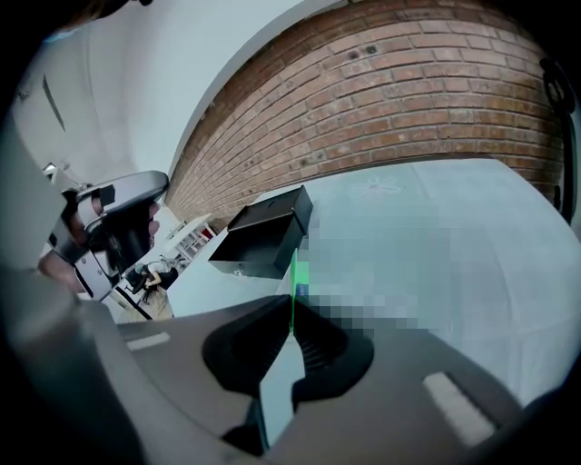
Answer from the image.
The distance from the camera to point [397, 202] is 27 centimetres.
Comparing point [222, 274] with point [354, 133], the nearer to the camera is point [222, 274].
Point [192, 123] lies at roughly 66 centimetres from the camera.
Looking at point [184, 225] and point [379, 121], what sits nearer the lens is point [379, 121].
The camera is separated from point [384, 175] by 39 centimetres.
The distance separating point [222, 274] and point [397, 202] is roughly 49 centimetres.
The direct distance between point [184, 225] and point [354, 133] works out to 350 centimetres.
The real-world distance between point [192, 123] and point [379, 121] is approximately 108 centimetres.
